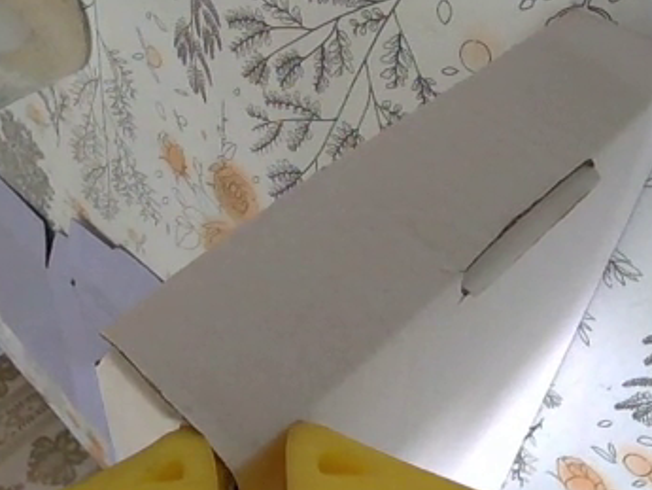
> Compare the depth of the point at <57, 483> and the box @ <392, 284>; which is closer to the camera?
box @ <392, 284>
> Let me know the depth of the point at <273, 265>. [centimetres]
10.5
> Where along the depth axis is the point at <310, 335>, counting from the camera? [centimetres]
9.9
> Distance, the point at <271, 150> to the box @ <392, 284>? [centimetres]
17.1
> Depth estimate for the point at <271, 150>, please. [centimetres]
26.9
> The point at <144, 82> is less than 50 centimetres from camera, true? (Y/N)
Y
